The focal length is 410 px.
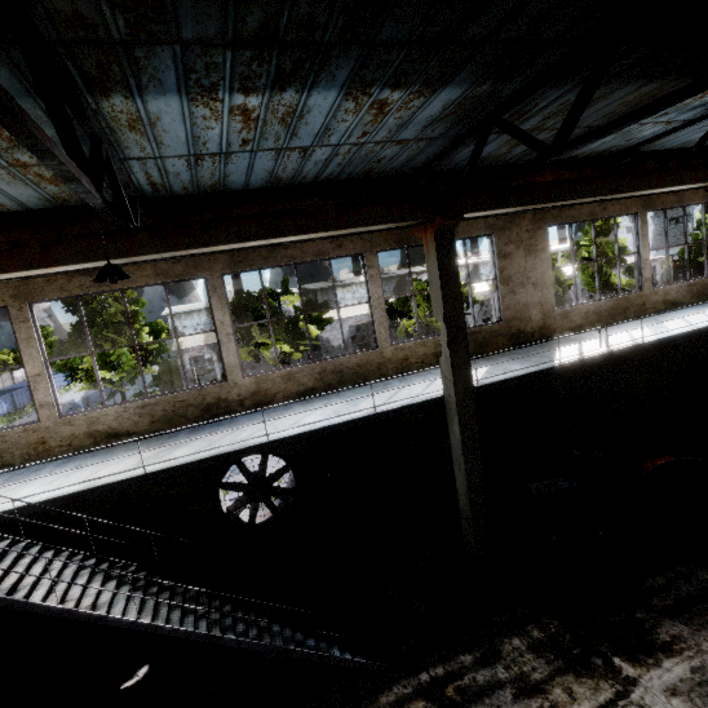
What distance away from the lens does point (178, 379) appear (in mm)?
33586

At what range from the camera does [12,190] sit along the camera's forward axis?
291 inches

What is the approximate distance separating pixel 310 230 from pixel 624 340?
374 inches

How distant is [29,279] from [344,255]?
23.4ft

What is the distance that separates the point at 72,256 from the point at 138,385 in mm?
49329

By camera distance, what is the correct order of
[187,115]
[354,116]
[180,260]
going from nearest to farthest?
[187,115]
[354,116]
[180,260]

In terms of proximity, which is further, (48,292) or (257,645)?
(48,292)

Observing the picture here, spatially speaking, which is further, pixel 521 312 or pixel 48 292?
pixel 521 312

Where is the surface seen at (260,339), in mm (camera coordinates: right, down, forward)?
(-5487, -869, 23992)

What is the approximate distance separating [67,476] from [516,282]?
40.7ft

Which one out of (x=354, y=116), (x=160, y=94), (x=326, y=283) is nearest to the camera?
(x=160, y=94)

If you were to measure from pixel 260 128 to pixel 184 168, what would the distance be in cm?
205

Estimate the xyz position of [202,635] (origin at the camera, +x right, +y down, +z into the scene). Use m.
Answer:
(-2.25, 4.16, 6.05)

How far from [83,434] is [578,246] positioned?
3904 centimetres

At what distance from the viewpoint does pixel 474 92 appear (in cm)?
705

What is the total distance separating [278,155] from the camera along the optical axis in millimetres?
8174

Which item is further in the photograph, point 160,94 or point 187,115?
point 187,115

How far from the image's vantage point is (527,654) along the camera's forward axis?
288 inches

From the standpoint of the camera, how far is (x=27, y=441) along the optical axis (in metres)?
8.89

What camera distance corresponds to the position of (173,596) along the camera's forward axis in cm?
666

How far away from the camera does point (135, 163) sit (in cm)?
725

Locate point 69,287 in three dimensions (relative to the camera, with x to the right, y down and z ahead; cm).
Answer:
(-627, -146, 888)

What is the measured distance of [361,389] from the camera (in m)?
11.0
